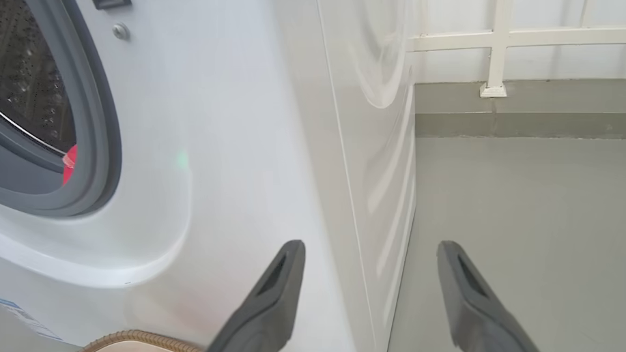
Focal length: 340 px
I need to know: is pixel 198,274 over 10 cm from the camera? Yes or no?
yes
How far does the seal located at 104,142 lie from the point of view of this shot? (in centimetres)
25.8 cm
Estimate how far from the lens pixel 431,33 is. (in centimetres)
103.8 cm
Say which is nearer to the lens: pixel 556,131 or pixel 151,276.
pixel 151,276
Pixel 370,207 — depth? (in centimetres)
31.1 cm
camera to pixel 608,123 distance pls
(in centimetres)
79.1 cm
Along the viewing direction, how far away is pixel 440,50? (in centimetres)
100.9 cm
